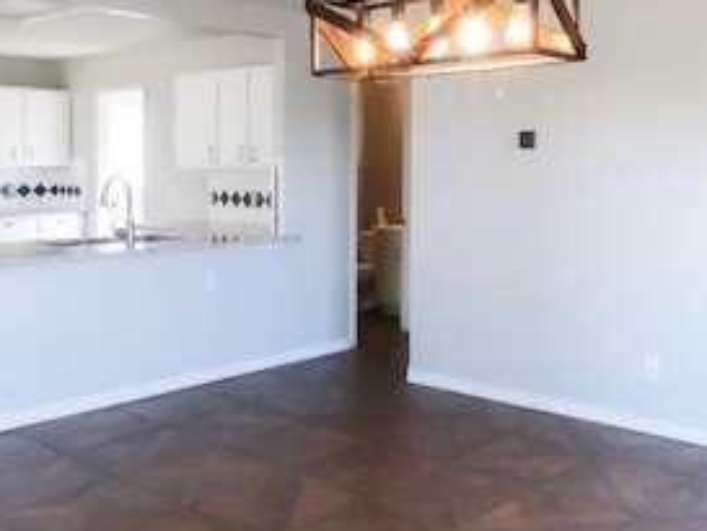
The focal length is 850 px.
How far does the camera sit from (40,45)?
7980 millimetres

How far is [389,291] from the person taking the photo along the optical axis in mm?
7986

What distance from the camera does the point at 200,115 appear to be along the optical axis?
7.10m

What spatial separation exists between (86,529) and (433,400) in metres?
2.14

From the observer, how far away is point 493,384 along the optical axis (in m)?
5.15

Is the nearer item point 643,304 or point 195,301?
point 643,304

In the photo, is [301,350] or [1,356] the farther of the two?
[301,350]

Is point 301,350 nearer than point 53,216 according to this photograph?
Yes

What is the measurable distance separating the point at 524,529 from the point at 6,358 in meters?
2.98

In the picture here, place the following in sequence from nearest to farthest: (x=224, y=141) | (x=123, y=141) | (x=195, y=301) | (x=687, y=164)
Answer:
(x=687, y=164)
(x=195, y=301)
(x=224, y=141)
(x=123, y=141)

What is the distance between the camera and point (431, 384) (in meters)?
5.47

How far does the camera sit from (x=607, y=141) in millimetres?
4420

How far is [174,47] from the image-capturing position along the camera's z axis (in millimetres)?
7739

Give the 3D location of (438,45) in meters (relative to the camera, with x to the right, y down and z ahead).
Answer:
(0.26, -0.67, 2.58)

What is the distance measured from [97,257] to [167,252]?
427 mm

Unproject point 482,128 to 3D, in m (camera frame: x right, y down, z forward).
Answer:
(0.78, -0.82, 5.05)

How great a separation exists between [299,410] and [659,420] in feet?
6.61

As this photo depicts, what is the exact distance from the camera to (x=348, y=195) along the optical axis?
6382 mm

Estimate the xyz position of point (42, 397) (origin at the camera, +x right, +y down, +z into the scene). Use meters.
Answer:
(-1.61, 0.69, 5.12)

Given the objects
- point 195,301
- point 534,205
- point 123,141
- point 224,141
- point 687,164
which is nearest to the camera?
point 687,164

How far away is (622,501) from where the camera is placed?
3.55m

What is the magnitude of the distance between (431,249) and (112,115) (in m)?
4.57

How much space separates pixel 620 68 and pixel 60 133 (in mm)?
6295
